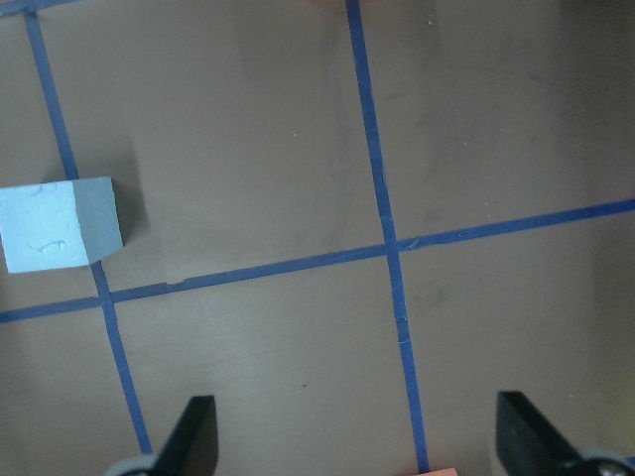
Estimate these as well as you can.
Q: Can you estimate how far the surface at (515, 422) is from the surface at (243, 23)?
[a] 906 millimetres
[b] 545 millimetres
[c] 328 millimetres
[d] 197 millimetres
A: [c]
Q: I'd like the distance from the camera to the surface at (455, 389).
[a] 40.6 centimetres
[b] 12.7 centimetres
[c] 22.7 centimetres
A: [a]
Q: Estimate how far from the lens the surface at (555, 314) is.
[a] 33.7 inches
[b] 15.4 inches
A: [b]
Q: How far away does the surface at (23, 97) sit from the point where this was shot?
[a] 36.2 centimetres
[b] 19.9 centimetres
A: [a]
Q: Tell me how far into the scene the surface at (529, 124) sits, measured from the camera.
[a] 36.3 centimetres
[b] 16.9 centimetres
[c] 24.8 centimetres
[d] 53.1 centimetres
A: [a]
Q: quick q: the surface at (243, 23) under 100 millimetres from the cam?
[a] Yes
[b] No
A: [b]
